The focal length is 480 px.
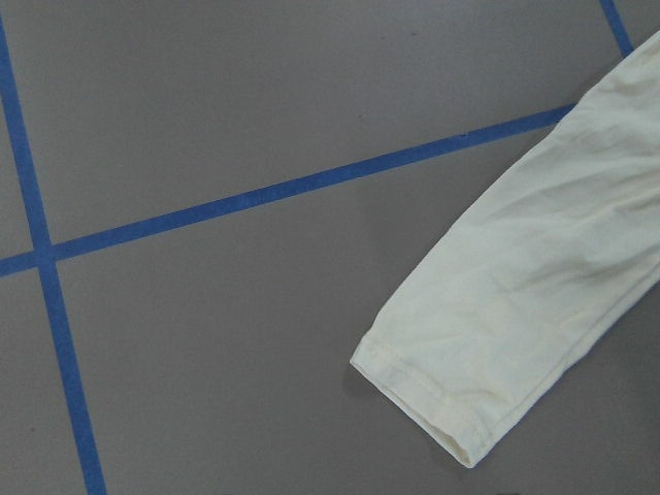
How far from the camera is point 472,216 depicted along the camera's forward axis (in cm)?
29.8

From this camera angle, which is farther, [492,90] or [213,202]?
[492,90]

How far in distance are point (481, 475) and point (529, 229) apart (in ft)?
0.490

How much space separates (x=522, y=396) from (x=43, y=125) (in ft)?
1.079

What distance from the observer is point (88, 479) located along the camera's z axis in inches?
10.29

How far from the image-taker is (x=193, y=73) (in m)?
0.302

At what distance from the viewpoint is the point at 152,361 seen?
0.898 ft

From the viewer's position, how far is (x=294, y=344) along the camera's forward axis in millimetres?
281

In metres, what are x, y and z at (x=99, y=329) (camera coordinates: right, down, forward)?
(-0.132, 0.045, 0.274)

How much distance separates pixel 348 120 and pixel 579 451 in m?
0.244

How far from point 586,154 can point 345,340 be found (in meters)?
0.193

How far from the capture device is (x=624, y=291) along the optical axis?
0.296 metres

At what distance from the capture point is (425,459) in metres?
0.276

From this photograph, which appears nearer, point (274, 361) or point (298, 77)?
point (274, 361)

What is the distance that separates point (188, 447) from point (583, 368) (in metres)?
0.237

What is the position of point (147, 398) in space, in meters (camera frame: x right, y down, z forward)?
(-0.103, 0.084, 0.270)

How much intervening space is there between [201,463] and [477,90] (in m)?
0.284

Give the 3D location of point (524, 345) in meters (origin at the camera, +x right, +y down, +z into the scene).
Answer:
(0.115, 0.057, 0.286)

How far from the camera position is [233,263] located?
0.286 metres

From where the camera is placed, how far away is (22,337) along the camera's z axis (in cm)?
27.0
